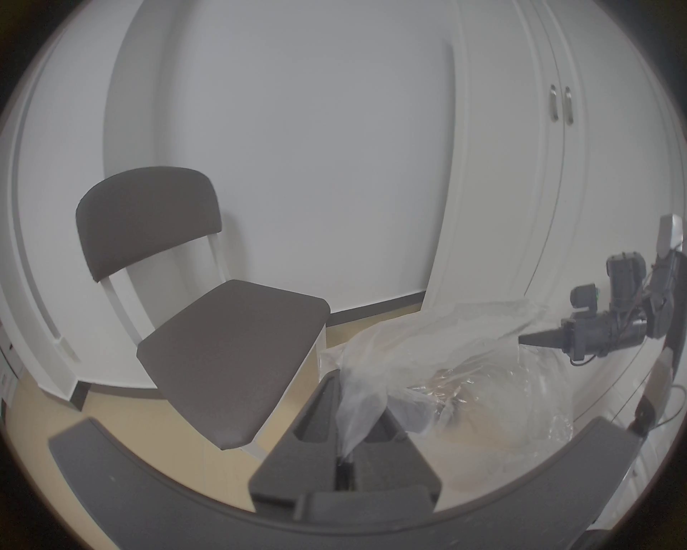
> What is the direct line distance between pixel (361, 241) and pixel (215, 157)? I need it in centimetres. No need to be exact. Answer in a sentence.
A straight line from pixel (361, 241) to pixel (215, 157) would be 68 cm long.
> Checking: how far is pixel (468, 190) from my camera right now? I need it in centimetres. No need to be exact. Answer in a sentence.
Pixel (468, 190) has a depth from the camera of 55 cm.
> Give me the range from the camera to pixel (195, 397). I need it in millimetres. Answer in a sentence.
Pixel (195, 397) lies at roughly 215 mm from the camera.
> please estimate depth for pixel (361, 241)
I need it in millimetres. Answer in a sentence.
Pixel (361, 241) has a depth from the camera of 848 mm.
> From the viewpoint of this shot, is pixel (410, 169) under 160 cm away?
Yes.
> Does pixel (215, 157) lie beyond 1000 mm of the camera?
No.
